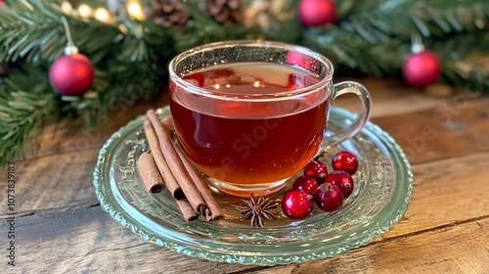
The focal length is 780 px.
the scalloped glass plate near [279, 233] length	164 millimetres
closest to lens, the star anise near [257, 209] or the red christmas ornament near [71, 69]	the star anise
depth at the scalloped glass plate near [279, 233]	408 millimetres
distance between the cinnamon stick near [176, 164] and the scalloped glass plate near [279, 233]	80 millimetres
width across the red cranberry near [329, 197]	17 millimetres
